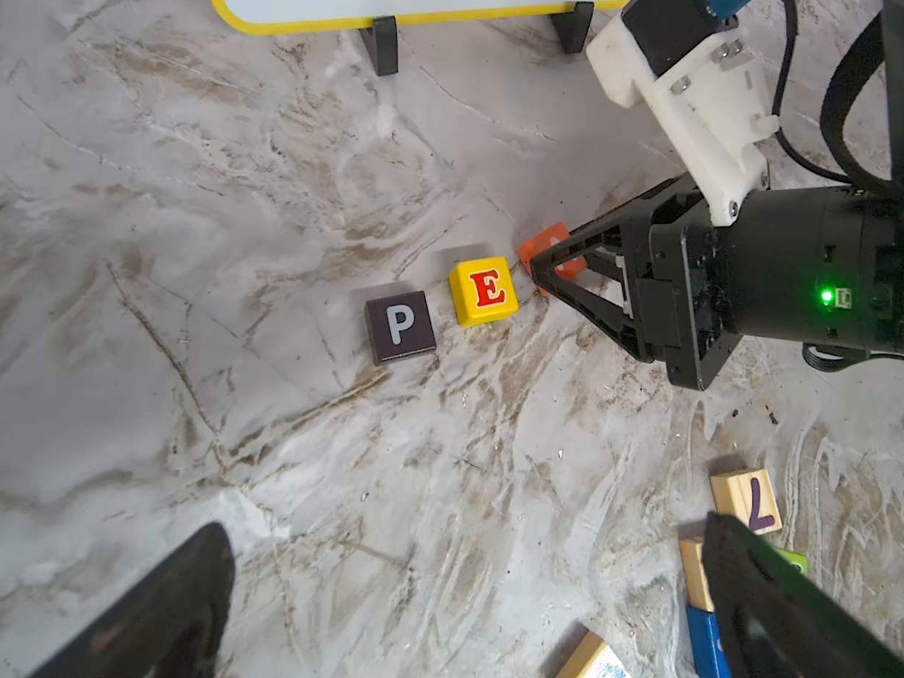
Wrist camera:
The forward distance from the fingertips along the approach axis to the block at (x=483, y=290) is 16.1 cm.
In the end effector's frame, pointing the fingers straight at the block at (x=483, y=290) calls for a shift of 0.5 cm to the right and 3.8 cm down.
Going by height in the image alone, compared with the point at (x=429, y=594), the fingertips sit higher.
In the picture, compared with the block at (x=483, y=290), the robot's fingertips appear lower.
